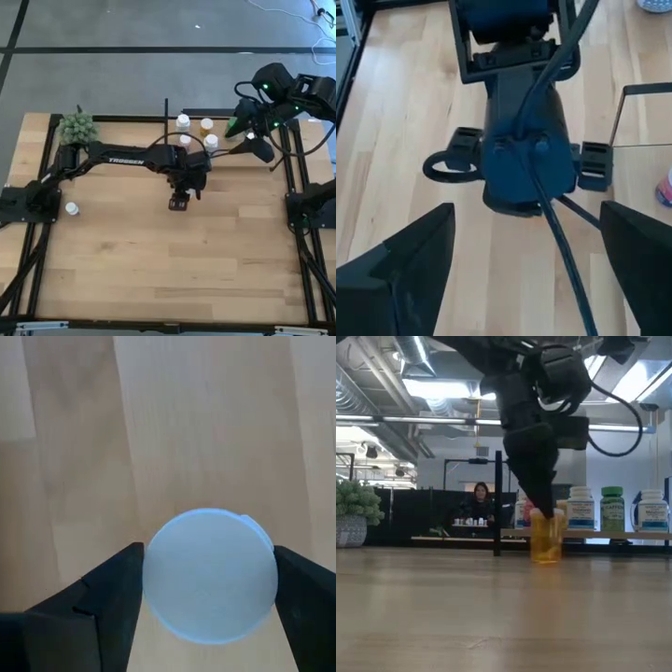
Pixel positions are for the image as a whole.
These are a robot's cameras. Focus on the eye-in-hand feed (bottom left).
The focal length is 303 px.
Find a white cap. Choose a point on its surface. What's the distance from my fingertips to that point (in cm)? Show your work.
Where the fingertips would meet: pixel (211, 559), depth ≈ 11.0 cm
White cap: pixel (209, 573), depth ≈ 9.6 cm
Ahead = object depth − fingertip depth = 9.6 − 11.0 = -1.4 cm
Right of the fingertips ≈ -0.2 cm
Down from the fingertips ≈ 0.2 cm
Distance = √(ahead² + right² + down²) = √((-1.4)² + (-0.2)² + 0.2²) = 1.4 cm
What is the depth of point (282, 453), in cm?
16.4
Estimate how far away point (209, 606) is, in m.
0.096
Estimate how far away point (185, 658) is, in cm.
17.0
